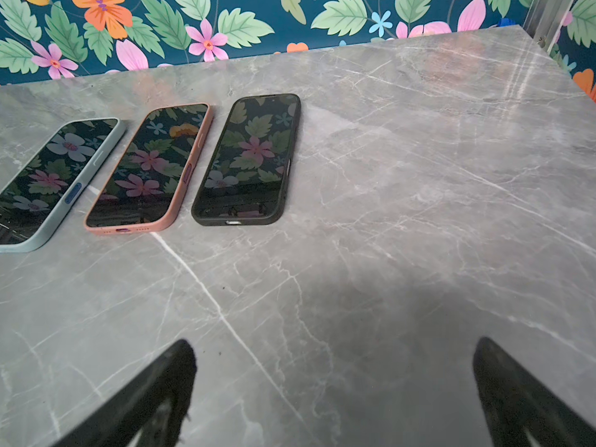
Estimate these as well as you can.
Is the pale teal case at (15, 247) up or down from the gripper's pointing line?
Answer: down
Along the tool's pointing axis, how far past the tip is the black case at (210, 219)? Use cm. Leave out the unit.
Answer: 11.8
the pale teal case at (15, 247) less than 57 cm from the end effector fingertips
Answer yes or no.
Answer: yes
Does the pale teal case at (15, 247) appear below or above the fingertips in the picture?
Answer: above
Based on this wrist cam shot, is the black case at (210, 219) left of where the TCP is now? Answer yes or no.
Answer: yes
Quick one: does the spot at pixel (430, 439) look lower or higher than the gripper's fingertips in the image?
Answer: lower
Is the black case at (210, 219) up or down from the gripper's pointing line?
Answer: down
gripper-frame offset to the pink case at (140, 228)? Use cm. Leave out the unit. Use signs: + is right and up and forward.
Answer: -14.3, -3.2, 12.0
